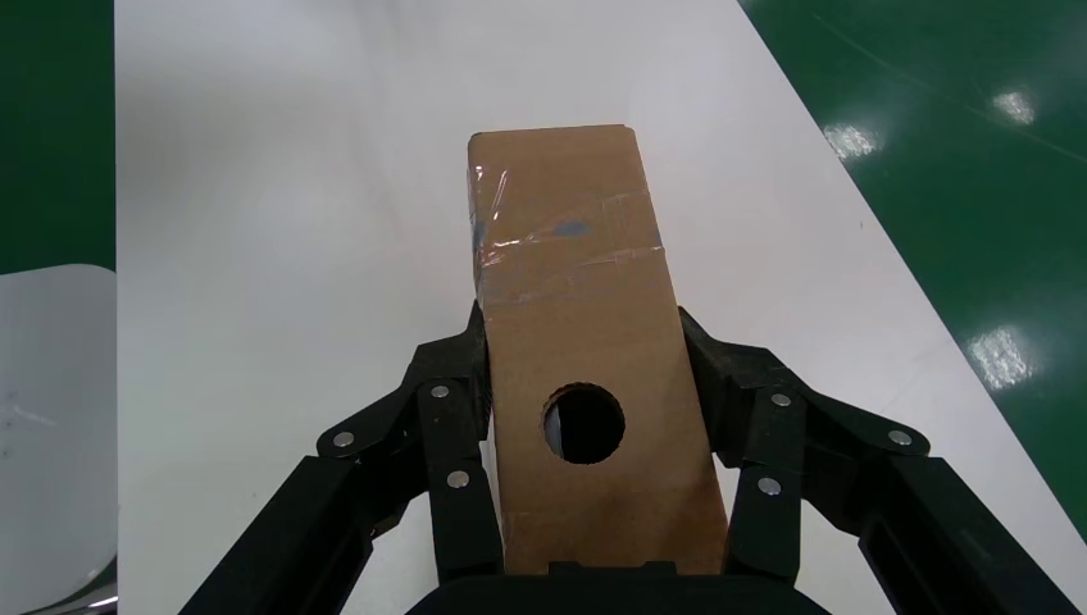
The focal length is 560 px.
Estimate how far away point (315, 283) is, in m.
0.380
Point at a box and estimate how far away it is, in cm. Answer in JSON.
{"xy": [609, 499], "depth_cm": 12.5}
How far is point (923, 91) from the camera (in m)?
1.418
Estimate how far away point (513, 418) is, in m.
0.132
